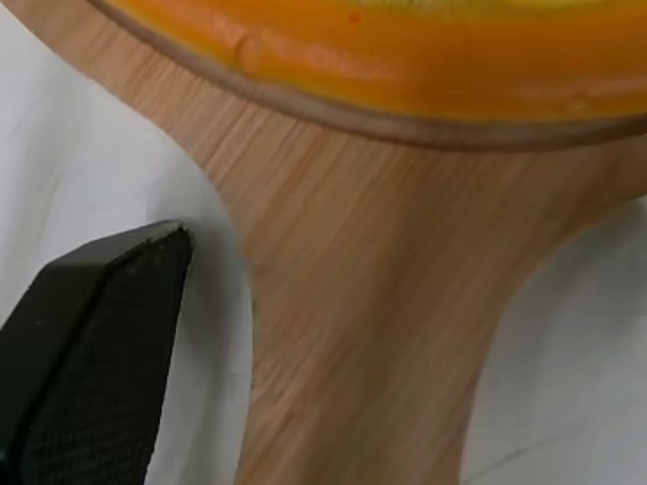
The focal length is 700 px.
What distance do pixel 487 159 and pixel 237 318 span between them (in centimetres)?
4.3

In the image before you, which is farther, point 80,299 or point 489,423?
point 489,423

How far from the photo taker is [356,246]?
0.099 meters

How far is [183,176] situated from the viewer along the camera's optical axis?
0.346ft

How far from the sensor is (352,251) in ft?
0.325

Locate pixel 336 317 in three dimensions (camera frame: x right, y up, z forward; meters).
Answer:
(0.002, -0.010, 0.099)

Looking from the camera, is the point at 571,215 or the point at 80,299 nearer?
the point at 80,299

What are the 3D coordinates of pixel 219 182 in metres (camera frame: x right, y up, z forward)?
(-0.015, 0.009, 0.104)

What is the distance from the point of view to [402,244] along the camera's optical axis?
0.099m

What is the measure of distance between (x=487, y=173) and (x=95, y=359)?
0.188ft

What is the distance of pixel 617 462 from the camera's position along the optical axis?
10.6cm

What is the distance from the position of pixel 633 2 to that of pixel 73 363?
7.7cm

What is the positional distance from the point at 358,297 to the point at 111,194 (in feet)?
0.134

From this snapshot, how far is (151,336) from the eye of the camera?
0.295 ft

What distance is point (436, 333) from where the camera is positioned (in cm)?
10.0

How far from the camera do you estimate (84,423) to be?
0.071m

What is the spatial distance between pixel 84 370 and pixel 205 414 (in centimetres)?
3.6

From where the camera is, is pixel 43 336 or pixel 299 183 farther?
pixel 299 183

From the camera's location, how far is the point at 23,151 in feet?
0.359

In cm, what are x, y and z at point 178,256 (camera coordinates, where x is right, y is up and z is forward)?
(-2.0, -0.2, 10.1)

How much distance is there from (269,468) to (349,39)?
5.9 centimetres
